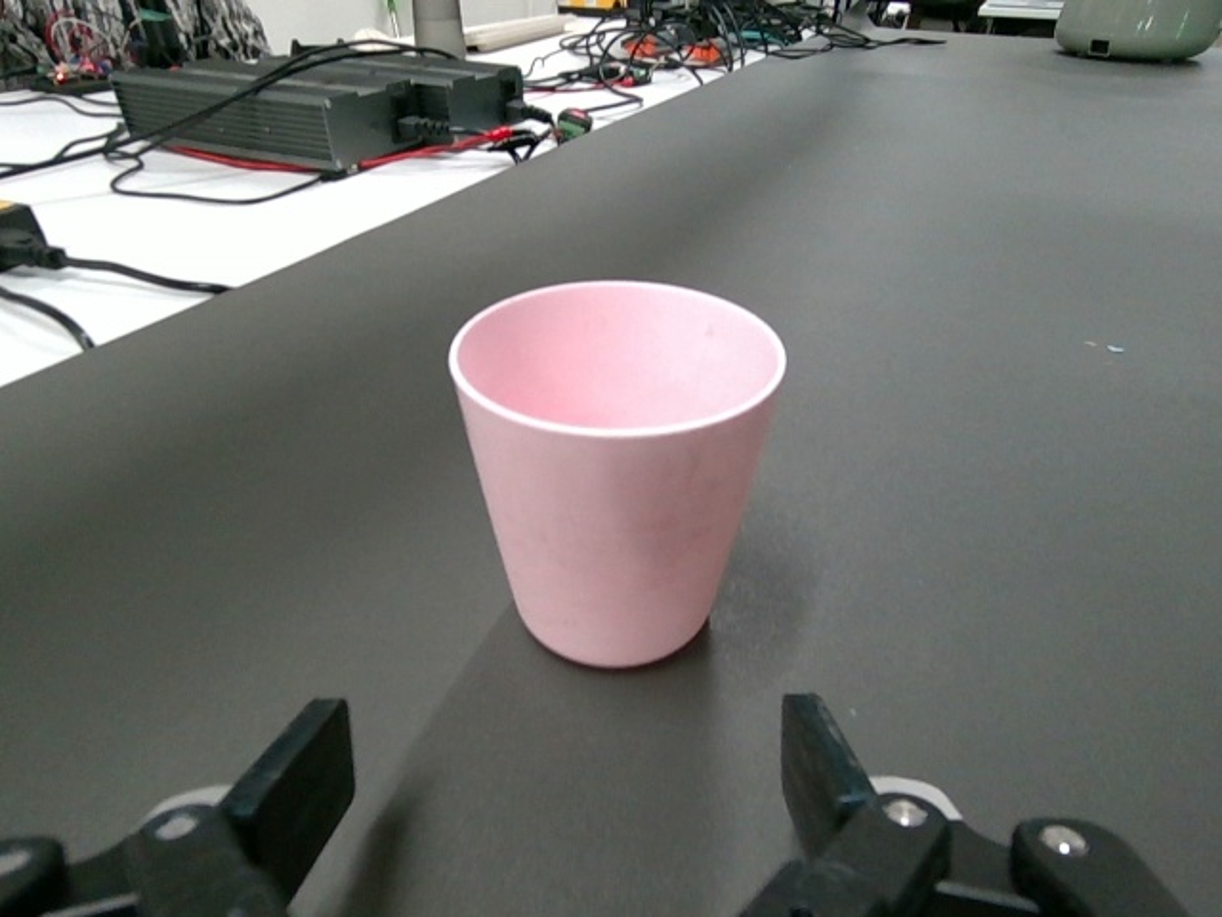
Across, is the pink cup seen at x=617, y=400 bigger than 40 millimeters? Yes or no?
Yes
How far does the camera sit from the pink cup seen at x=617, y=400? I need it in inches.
8.3 inches
